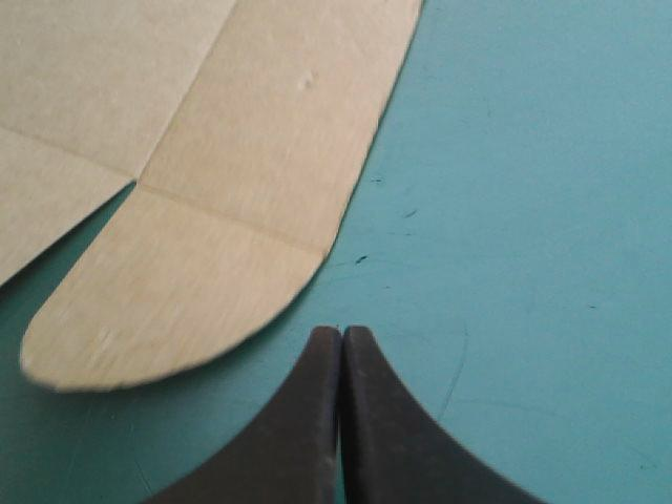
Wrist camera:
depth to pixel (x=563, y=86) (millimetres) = 275
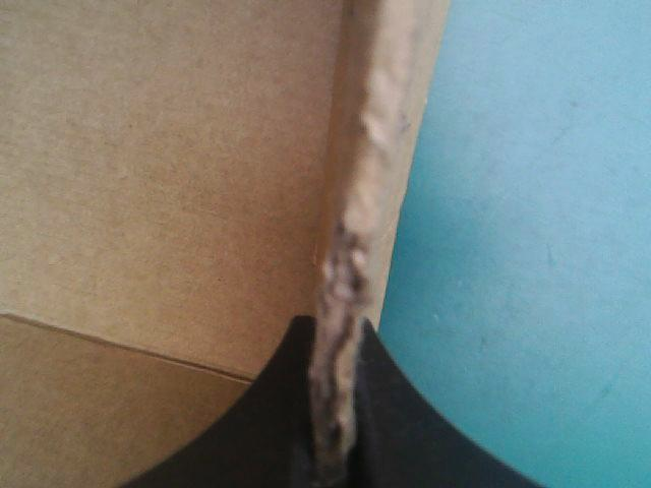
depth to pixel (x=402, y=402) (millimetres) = 82
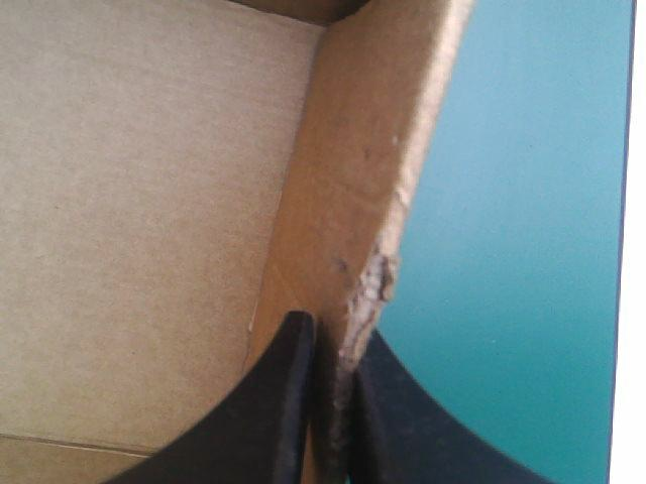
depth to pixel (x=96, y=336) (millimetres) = 189
